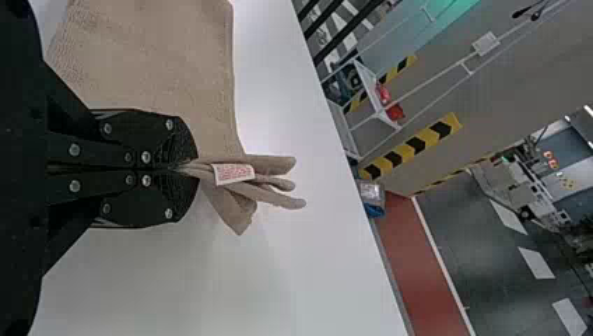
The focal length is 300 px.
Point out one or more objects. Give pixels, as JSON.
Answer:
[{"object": "white label", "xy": [234, 172]}]

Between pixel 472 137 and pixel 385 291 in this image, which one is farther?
pixel 472 137

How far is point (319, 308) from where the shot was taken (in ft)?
1.050

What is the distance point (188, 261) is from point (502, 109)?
7.215 ft

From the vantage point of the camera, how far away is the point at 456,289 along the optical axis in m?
2.693

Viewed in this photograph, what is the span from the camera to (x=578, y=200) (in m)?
11.503

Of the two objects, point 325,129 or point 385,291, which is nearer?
point 385,291

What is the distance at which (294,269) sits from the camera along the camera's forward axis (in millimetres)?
324

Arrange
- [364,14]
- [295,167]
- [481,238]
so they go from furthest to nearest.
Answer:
1. [481,238]
2. [364,14]
3. [295,167]

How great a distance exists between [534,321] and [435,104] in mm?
3577

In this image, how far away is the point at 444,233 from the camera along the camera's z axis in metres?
3.208

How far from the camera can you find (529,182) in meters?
7.196

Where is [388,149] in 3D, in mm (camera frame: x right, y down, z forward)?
(640, -130, 2235)

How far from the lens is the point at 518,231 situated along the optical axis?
6.244 meters

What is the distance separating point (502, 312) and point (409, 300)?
1859mm

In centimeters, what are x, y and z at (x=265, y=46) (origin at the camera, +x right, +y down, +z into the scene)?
(-6.6, -22.0, 55.6)

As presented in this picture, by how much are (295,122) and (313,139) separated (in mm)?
40

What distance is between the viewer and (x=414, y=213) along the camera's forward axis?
9.550 feet
